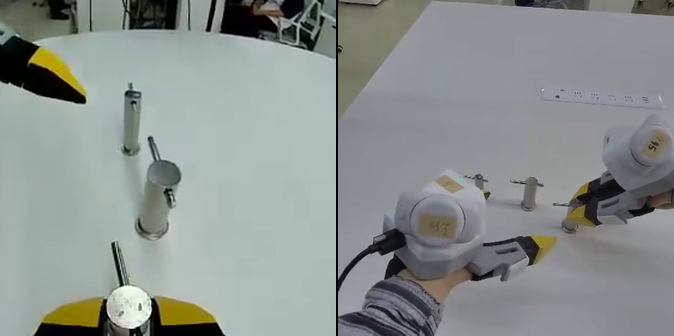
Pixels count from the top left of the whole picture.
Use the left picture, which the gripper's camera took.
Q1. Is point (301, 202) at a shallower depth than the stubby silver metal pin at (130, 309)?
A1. no

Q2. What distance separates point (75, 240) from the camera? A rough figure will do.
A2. 17 centimetres

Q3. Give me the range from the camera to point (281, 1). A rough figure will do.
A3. 181 centimetres

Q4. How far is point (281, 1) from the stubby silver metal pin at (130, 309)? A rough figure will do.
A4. 259 centimetres

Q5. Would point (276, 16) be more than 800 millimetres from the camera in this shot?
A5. yes

